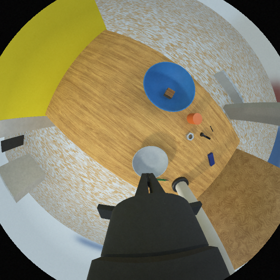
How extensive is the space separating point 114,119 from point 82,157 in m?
1.331

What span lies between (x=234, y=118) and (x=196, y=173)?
5.083ft

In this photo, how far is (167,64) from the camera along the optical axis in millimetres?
291

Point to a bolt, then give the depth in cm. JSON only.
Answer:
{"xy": [204, 136], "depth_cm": 39.8}

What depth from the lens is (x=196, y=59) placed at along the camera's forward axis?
1.078m

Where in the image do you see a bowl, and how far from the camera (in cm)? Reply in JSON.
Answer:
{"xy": [150, 161], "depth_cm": 43.1}

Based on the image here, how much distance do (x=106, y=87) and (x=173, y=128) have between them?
1.087 feet

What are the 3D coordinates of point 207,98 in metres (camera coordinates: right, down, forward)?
(0.319, -0.194, 0.375)

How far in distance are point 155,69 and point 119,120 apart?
0.247 meters

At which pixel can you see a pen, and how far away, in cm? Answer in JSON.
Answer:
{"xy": [162, 179], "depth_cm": 44.8}

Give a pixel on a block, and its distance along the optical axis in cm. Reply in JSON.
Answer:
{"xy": [211, 159], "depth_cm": 42.2}

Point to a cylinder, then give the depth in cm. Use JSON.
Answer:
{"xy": [194, 118], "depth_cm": 34.3}

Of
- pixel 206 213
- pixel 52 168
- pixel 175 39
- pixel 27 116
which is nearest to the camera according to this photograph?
pixel 27 116

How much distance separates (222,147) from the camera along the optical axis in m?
0.426

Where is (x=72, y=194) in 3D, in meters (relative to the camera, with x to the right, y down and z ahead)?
(-1.406, 1.135, 1.580)

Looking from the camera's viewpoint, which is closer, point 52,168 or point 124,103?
point 124,103

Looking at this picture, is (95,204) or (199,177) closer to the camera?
(199,177)

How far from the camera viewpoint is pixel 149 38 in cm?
100.9

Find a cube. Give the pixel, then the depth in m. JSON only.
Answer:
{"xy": [169, 93], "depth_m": 0.342}

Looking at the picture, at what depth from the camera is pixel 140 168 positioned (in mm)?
430

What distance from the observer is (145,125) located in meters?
0.403

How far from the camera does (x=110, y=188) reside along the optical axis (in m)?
1.516

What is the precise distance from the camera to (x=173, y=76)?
33.9 centimetres
